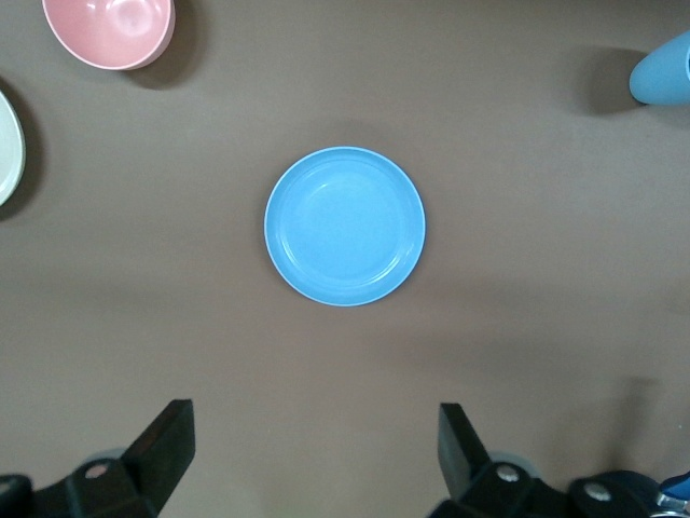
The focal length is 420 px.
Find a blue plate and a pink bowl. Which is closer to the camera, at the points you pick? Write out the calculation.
Blue plate: pixel (343, 226), depth ≈ 53.3 cm
Pink bowl: pixel (113, 35), depth ≈ 48.0 cm
Compare the depths: 48.0 < 53.3
Answer: pink bowl
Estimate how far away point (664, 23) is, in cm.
48.3
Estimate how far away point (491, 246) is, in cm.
53.9
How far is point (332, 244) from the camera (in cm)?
53.7
